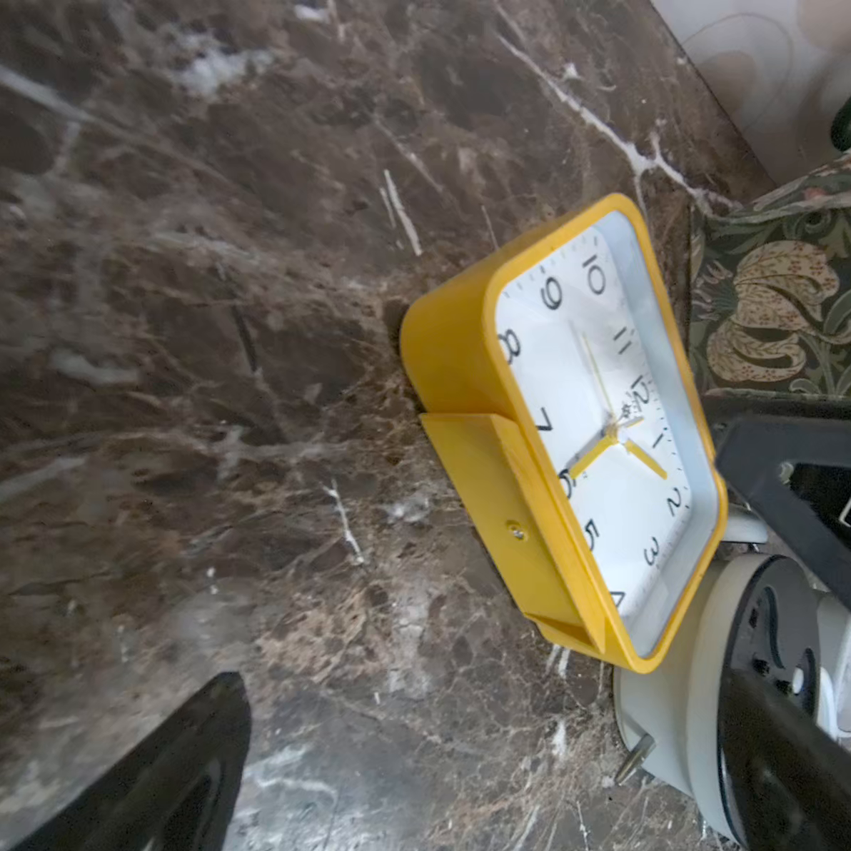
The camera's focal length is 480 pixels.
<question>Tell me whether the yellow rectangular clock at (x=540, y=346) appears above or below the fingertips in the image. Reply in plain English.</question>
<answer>The yellow rectangular clock at (x=540, y=346) appears above the fingertips in the image.</answer>
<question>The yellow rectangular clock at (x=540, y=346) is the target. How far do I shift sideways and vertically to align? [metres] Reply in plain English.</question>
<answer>Needs 0.019 metres to the right and 0.038 metres up to point at the yellow rectangular clock at (x=540, y=346).</answer>
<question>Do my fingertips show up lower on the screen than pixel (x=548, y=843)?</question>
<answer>No.</answer>
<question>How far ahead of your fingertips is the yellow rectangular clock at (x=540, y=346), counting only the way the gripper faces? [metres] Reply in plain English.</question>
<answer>Roughly 0.092 metres ahead of the tips.</answer>
